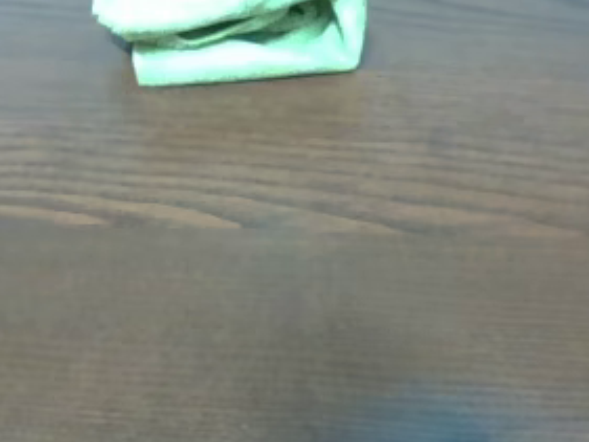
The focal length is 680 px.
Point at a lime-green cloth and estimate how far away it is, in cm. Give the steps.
Location: (231, 1)
Edge pixels: (93, 6), (365, 6)
Size in pixels = 365 − 93 = 272 px
Real size ≈ 14.5 cm
Depth = focal length × real size ÷ size in pixels = 680 × 14.5 ÷ 272 = 36.2 cm
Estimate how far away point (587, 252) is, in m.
0.308
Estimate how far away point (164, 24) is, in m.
0.354
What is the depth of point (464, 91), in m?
0.392
